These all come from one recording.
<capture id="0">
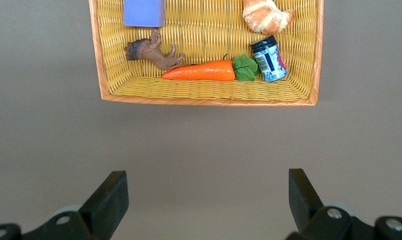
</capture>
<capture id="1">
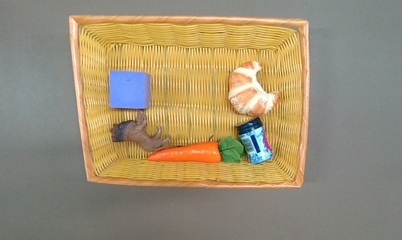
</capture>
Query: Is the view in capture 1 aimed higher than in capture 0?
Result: yes
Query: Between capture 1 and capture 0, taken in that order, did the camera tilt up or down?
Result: down
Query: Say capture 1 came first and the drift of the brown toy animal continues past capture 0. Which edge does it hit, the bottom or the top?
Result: the top
